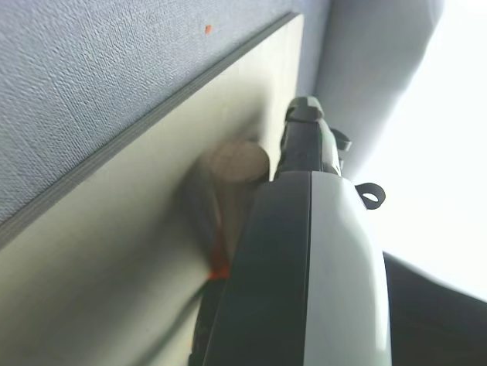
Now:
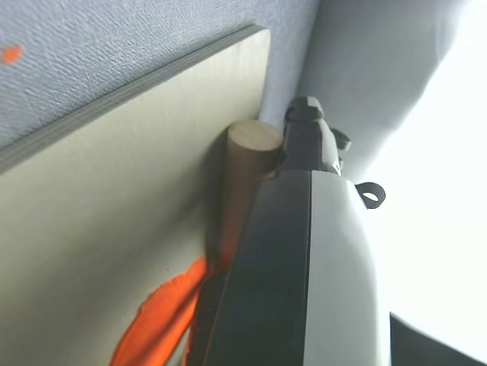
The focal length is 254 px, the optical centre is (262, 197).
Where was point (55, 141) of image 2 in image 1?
[218, 73]
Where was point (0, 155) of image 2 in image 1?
[199, 77]
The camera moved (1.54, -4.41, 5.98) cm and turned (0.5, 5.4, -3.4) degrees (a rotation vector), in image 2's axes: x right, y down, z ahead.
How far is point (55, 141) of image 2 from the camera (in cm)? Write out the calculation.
In image 1: (218, 73)
Lens distortion: small
Without the rotation = (218, 73) rotated by (-0.5, -5.4, 3.4) degrees = (201, 70)
Disparity in x = 201 − 55 = 146 px
Pixels from centre = 201 − 262 = -61 px
Depth = (focal length × move right − pixels from centre × move ahead) ÷ disparity = (254 × 1.54 − (-61) × 5.98) ÷ 146 = (391.16 − (-364.78)) ÷ 146 = 755.94 ÷ 146 = 5.2 cm
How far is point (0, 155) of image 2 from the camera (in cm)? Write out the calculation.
In image 1: (199, 77)
Lens distortion: too large to triangulate
Depth by eye ≈ 4.7 cm
